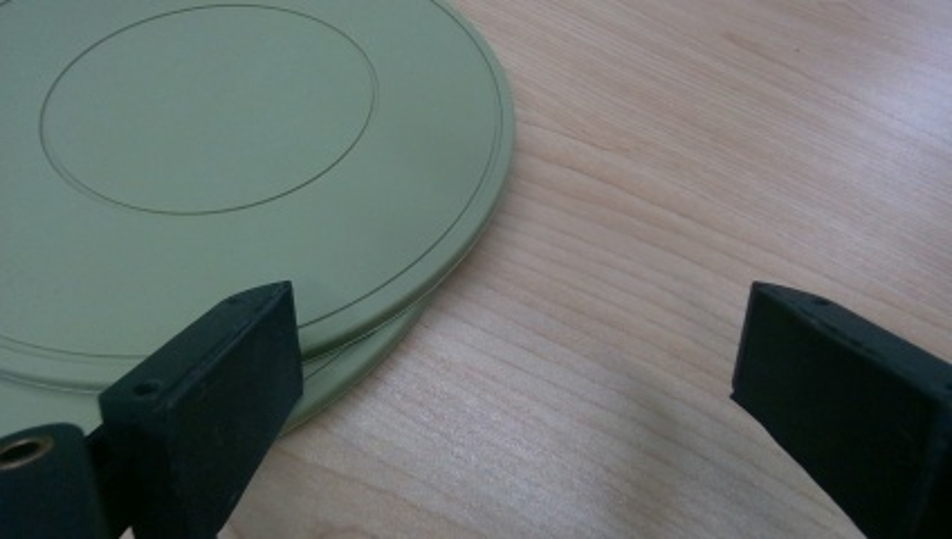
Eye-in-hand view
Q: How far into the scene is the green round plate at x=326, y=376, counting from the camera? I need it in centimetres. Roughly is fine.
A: Roughly 11 cm from the viewpoint.
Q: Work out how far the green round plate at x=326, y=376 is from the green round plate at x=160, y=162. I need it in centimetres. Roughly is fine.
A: Around 7 cm.
